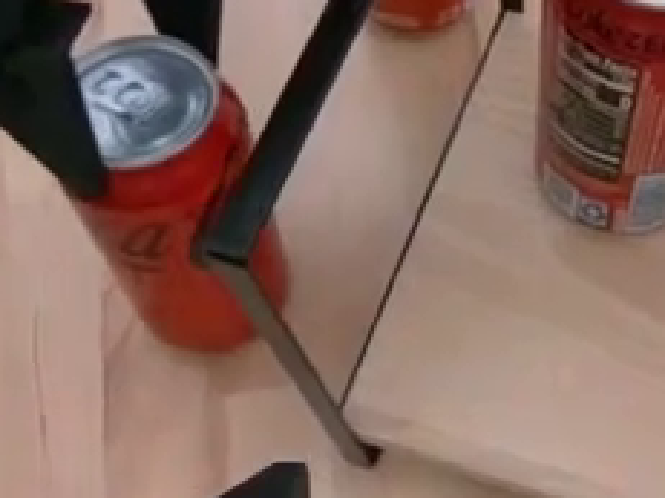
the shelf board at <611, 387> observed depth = 32.2 cm.
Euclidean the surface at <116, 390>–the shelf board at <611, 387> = 20.4 cm.
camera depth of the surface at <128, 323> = 41.4 cm.
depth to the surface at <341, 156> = 43.6 cm.
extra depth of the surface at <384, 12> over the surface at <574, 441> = 13.5 cm.
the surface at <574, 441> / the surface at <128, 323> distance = 20.0 cm.
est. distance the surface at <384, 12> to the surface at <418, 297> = 16.3 cm.
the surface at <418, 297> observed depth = 35.1 cm.
